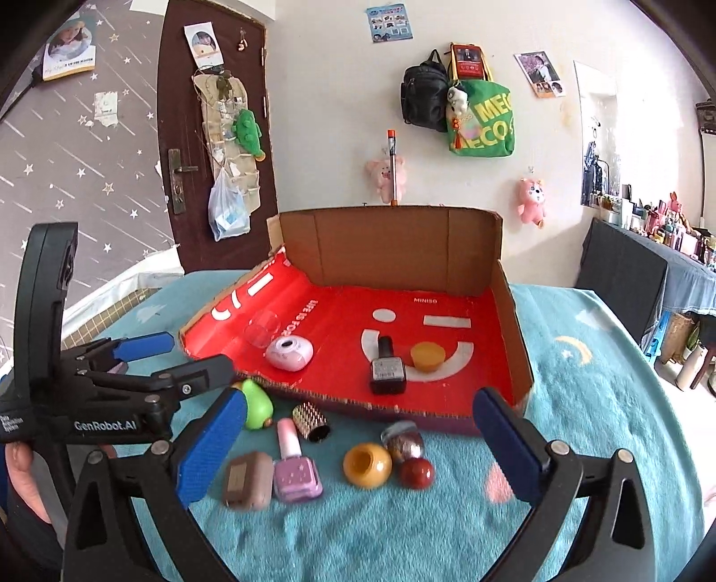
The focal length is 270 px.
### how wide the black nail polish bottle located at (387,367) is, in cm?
3.3 centimetres

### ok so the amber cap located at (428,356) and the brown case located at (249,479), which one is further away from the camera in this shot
the amber cap

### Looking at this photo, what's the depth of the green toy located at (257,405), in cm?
22.2 centimetres

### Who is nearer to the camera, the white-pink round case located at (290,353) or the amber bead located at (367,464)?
the amber bead

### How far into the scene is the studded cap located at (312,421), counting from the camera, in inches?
8.4 inches

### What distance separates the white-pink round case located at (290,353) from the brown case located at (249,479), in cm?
15.1 centimetres

